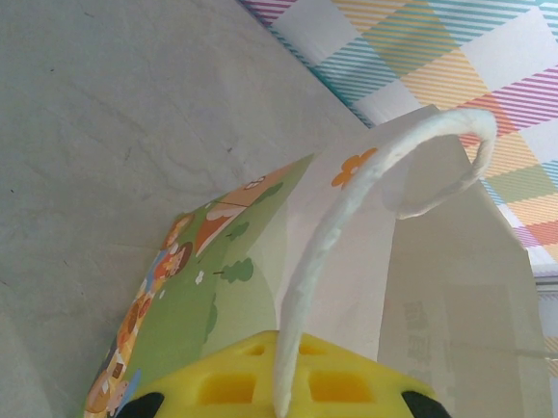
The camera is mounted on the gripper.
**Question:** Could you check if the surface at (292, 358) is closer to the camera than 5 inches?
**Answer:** yep

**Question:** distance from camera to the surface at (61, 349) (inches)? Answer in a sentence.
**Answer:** From the viewpoint of this photo, the surface at (61, 349) is 11.2 inches away.

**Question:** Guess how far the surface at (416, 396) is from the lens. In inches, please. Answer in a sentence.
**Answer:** From the viewpoint of this photo, the surface at (416, 396) is 2.4 inches away.

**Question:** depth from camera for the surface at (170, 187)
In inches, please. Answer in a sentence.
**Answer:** In camera coordinates, the surface at (170, 187) has a depth of 14.4 inches.

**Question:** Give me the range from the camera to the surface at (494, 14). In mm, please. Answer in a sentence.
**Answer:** The surface at (494, 14) lies at roughly 426 millimetres from the camera.

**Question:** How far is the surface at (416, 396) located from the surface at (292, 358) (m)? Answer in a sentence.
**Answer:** Measured point to point, the surface at (416, 396) and the surface at (292, 358) are 0.021 metres apart.

